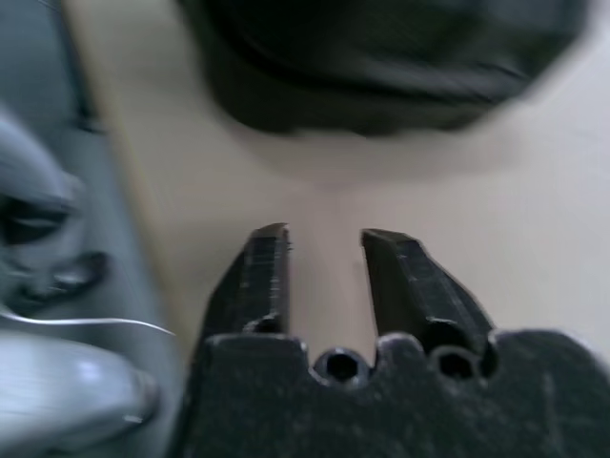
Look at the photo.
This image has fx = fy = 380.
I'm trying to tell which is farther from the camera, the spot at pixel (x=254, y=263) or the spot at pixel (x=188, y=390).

Of the two, the spot at pixel (x=254, y=263) and the spot at pixel (x=188, y=390), the farther is the spot at pixel (x=254, y=263).

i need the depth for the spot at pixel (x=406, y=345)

The distance between the lens and the spot at pixel (x=406, y=345) is 6.2cm.

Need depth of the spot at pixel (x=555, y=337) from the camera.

The camera sees the spot at pixel (x=555, y=337) at a depth of 6.6cm.

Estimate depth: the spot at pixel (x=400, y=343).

Measured from the camera, the spot at pixel (x=400, y=343) is 6.3cm away.

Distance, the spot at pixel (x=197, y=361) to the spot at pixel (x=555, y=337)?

The distance of the spot at pixel (x=197, y=361) from the spot at pixel (x=555, y=337) is about 6.2cm.

